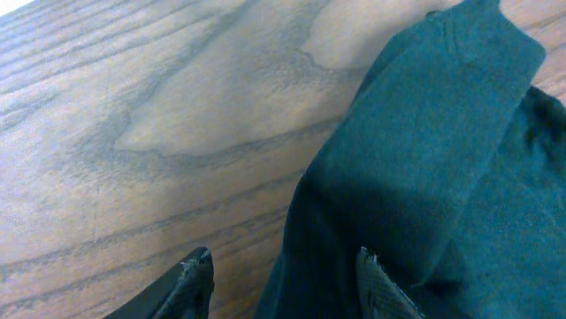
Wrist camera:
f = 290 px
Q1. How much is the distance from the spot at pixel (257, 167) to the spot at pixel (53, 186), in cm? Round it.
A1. About 9 cm apart.

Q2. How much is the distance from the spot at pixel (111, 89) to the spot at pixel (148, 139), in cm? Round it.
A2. About 3 cm apart.

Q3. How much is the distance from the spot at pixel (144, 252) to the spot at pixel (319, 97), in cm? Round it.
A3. About 9 cm apart.

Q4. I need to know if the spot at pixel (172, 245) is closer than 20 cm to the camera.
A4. Yep.

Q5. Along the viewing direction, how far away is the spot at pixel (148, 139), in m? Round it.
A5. Roughly 0.12 m from the viewpoint.

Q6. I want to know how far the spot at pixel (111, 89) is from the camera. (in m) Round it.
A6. 0.13 m or so.

